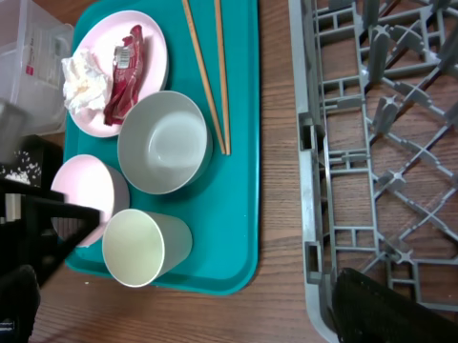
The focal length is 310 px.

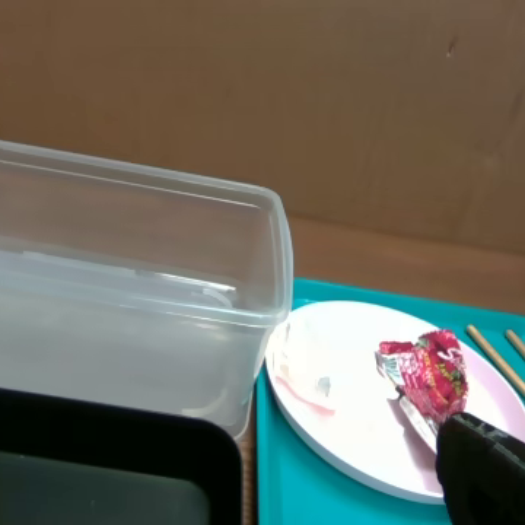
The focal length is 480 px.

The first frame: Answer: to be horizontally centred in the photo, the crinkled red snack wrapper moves right.
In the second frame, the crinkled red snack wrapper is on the right.
